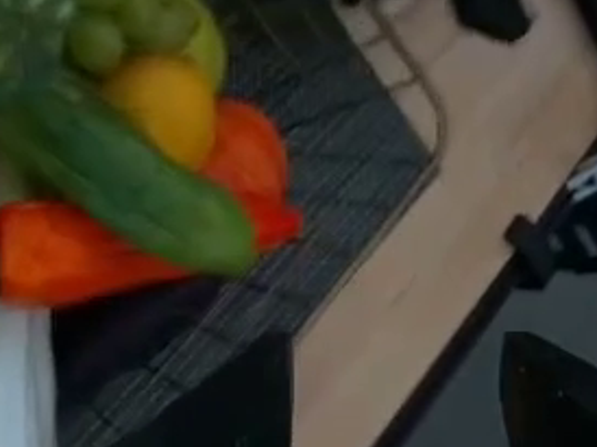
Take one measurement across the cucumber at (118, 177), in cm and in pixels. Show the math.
Actual span: about 3.0 cm
Opposite edges: (89, 215), (145, 142)
Span in pixels = sqrt((145 - 89)^2 + (215 - 142)^2) = 92 px
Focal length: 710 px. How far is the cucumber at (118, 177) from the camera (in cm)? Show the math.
Distance = focal length * actual span / span in pixels = 710 * 3.0 / 92 = 23.2 cm
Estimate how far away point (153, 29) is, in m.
0.26
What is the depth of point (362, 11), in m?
0.46
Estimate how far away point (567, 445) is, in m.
0.08
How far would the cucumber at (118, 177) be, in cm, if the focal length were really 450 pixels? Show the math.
Distance = focal length * actual span / span in pixels = 450 * 3.0 / 92 = 14.7 cm
